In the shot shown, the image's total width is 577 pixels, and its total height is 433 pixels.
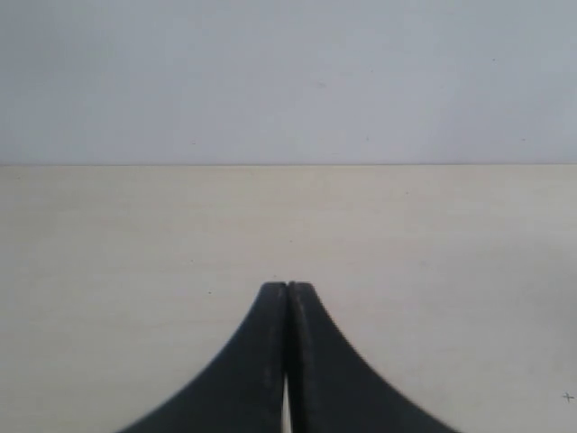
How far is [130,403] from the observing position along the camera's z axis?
34.4 centimetres

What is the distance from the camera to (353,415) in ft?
0.20

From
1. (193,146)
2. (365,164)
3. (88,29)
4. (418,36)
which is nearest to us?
(88,29)

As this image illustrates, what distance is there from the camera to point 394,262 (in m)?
0.50

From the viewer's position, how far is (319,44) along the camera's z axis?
555mm

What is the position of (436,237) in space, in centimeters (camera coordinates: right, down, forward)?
(18.2, 5.0, 54.0)

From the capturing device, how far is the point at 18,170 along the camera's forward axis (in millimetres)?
591

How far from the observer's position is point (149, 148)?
61.3 centimetres

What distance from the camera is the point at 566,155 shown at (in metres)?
0.71

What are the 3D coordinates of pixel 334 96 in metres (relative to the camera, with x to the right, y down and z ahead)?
(0.064, -0.136, 0.599)

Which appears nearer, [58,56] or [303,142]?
[58,56]

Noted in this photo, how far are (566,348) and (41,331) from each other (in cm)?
47.5

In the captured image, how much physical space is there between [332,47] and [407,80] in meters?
0.12

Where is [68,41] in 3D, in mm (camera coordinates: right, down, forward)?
(-251, -178, 515)

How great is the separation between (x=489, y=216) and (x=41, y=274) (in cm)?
53.0

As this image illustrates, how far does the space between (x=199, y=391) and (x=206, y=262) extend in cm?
41.5

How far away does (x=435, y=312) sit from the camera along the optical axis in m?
0.44

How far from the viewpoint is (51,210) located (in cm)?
52.8

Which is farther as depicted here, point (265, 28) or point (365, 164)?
point (365, 164)

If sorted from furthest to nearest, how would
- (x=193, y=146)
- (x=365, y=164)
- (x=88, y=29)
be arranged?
(x=365, y=164) → (x=193, y=146) → (x=88, y=29)

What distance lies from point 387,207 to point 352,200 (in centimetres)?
4.6

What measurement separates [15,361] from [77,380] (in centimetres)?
5.7

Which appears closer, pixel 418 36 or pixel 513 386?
pixel 513 386
